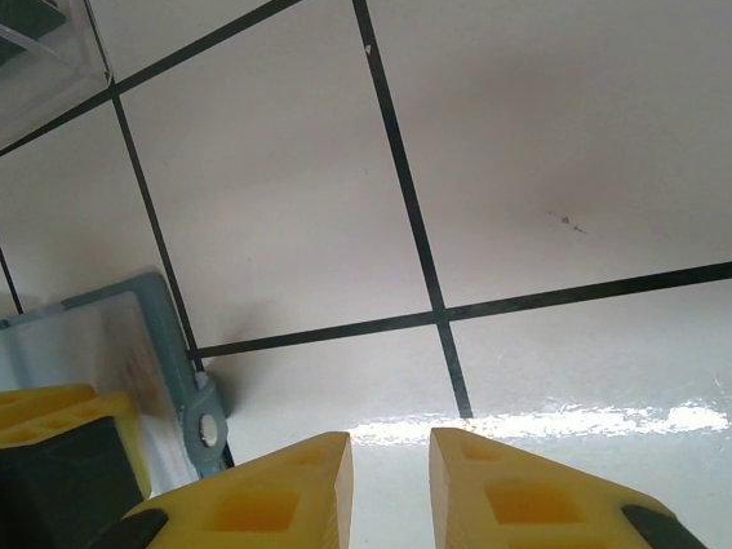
What's the depth of the surface at (285,327) in this frame? Tell me briefly. Somewhere near 173 mm.
I want to know how far the surface at (199,249) is from the camera. Tell me briefly. Somewhere near 182 mm.
In three-dimensional space, how far apart are the surface at (285,327) and the surface at (372,240)? Tell me briefly. Around 45 mm.
need distance the surface at (169,216) to the surface at (404,75)
Answer in a sentence. I get 100 mm.
